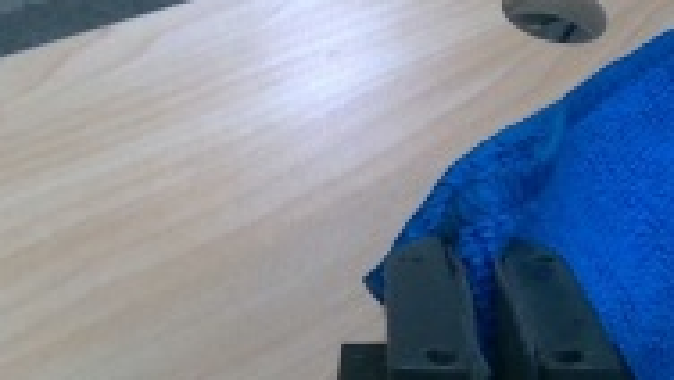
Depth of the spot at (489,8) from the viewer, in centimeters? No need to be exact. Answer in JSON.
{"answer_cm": 36}
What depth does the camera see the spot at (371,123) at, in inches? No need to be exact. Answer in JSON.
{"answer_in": 12}
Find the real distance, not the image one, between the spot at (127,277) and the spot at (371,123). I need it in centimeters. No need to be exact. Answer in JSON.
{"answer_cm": 11}
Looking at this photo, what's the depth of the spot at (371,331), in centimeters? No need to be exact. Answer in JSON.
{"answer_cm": 23}
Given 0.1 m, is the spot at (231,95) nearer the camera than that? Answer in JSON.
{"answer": false}
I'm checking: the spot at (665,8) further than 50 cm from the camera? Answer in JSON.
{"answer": false}
